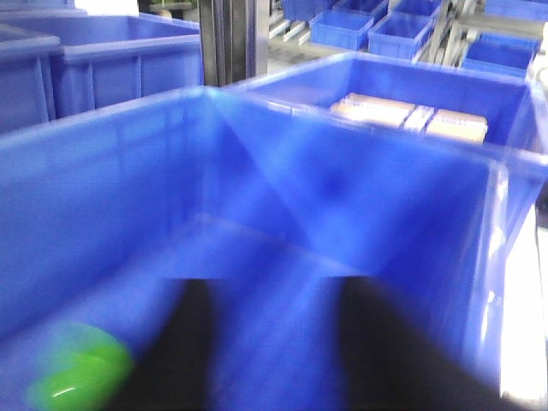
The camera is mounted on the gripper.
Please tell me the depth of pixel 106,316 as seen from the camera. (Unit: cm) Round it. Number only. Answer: 39
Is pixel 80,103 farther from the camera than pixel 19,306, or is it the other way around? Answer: pixel 80,103
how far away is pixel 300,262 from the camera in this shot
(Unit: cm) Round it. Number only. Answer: 47
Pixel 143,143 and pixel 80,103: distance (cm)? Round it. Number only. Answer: 29
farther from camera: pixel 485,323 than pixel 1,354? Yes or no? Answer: No
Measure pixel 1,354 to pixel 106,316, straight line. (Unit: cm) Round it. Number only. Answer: 9
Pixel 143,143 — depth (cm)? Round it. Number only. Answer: 40
